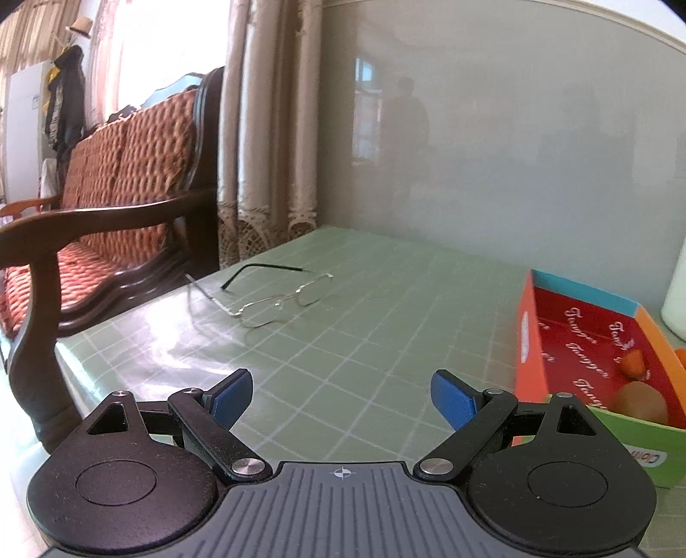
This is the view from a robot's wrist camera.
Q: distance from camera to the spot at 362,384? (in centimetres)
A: I'd say 23.5 centimetres.
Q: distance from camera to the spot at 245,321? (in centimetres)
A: I'd say 30.2 centimetres.
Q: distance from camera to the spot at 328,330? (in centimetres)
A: I'd say 29.9 centimetres.
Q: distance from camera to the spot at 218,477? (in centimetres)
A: I'd say 6.1 centimetres.
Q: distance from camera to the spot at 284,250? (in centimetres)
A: I'd say 49.2 centimetres.
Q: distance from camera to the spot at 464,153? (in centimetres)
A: I'd say 50.9 centimetres.
